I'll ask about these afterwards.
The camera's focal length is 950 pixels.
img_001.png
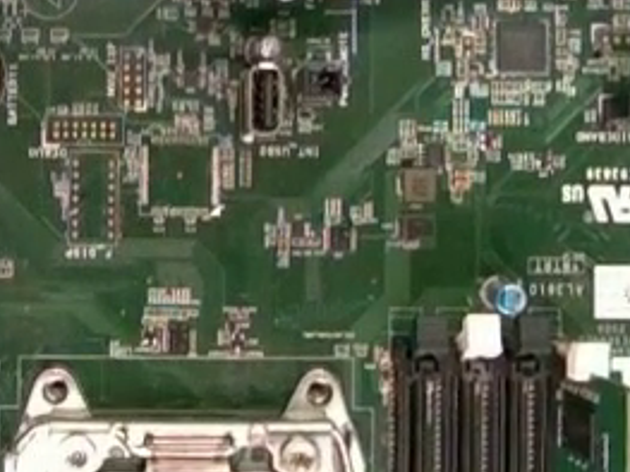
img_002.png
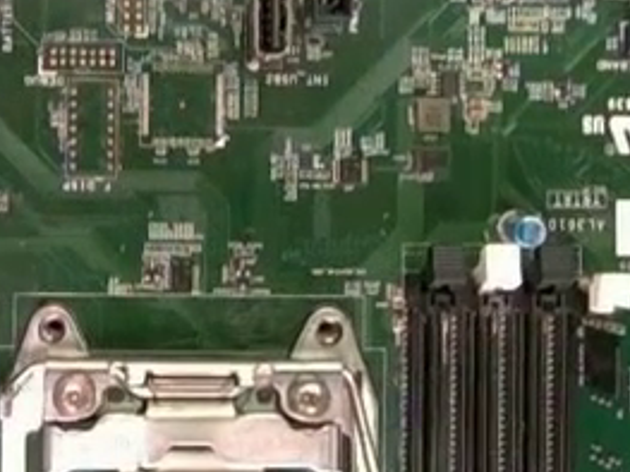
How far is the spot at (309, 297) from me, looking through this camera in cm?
In this image, the depth of the spot at (309, 297) is roughly 19.8 cm.
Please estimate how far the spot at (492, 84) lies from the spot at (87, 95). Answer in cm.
The estimated distance from the spot at (87, 95) to the spot at (492, 84) is 8.3 cm.
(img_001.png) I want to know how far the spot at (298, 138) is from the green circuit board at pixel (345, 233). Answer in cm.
Going straight from the spot at (298, 138) to the green circuit board at pixel (345, 233) covers 2.3 cm.
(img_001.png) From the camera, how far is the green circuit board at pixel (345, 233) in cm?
The picture puts the green circuit board at pixel (345, 233) at a depth of 20.8 cm.
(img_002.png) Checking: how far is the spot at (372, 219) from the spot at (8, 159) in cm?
Going straight from the spot at (372, 219) to the spot at (8, 159) covers 7.5 cm.
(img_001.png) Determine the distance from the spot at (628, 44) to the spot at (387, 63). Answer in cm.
The segment joining the spot at (628, 44) and the spot at (387, 63) has a length of 5.4 cm.
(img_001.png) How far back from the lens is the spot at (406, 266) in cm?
Along the camera's viewing axis, the spot at (406, 266) is 21.1 cm out.
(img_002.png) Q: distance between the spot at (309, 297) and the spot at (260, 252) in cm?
The spot at (260, 252) lies at a distance from the spot at (309, 297) of about 1.4 cm.
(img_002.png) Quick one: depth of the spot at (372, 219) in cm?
The camera sees the spot at (372, 219) at a depth of 19.9 cm.
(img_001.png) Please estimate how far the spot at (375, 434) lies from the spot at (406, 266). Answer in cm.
The Euclidean distance from the spot at (375, 434) to the spot at (406, 266) measures 3.6 cm.
